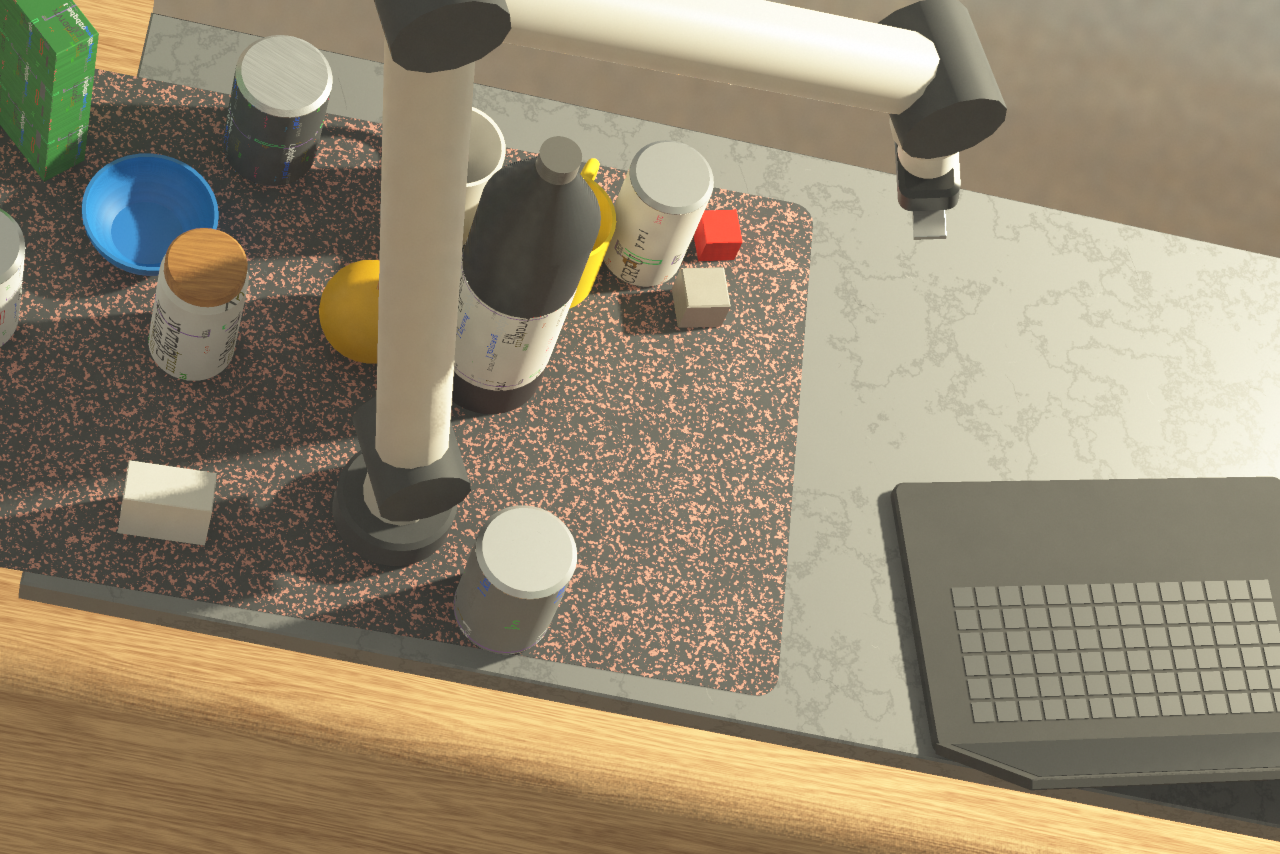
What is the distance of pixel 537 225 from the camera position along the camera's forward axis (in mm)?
2300

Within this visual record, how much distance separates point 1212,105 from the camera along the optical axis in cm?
282.9

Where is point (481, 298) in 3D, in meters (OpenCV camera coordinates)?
(-0.115, -0.093, 2.383)

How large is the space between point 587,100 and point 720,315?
0.423 m

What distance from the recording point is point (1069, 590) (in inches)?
100.11

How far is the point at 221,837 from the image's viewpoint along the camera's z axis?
3233 mm

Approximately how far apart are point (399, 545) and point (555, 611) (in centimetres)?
12.5

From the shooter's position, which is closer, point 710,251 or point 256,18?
point 710,251

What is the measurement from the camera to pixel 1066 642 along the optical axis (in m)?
2.521

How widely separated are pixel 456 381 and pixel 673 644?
0.850 ft

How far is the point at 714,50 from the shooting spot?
1911 millimetres

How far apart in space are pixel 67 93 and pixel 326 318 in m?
0.254

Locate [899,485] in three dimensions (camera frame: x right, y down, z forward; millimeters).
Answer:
(202, 46, 2555)

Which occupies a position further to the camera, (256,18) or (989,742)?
(256,18)

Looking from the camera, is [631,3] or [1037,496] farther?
[1037,496]

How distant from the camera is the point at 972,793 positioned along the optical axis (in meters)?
3.425

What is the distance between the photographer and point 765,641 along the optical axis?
2482mm
